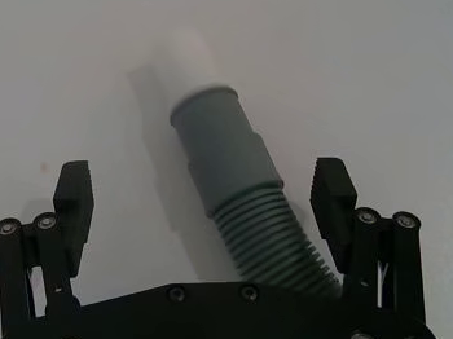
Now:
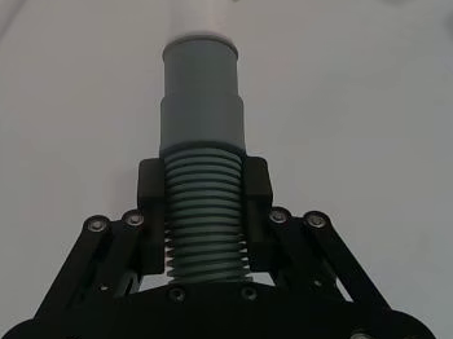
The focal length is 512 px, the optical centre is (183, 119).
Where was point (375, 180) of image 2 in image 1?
[362, 130]
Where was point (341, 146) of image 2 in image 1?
[328, 82]
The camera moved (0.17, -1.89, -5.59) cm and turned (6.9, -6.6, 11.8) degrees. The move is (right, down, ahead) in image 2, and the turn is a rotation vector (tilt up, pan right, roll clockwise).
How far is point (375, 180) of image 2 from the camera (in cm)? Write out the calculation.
Match in image 1: (362, 130)
Lens distortion: small
With the camera's turn undone = (362, 130) rotated by (-6.9, 6.6, -11.8) degrees = (437, 148)
Parallax in x = 437 − 375 = 62 px
Pixels from centre = 437 − 183 = 254 px
Depth = (focal length × move right − pixels from centre × move ahead) ÷ parallax = (512 × 0.17 − 254 × (-5.59)) ÷ 62 = (87.04 − (-1419.86)) ÷ 62 = 1506.9 ÷ 62 = 24.3 cm
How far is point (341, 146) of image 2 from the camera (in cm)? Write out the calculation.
Match in image 1: (328, 82)
Lens distortion: small
With the camera's turn undone = (328, 82) rotated by (-6.9, 6.6, -11.8) degrees = (388, 107)
Parallax in x = 388 − 341 = 47 px
Pixels from centre = 388 − 183 = 205 px
Depth = (focal length × move right − pixels from centre × move ahead) ÷ parallax = (512 × 0.17 − 205 × (-5.59)) ÷ 47 = (87.04 − (-1145.95)) ÷ 47 = 1232.99 ÷ 47 = 26.2 cm
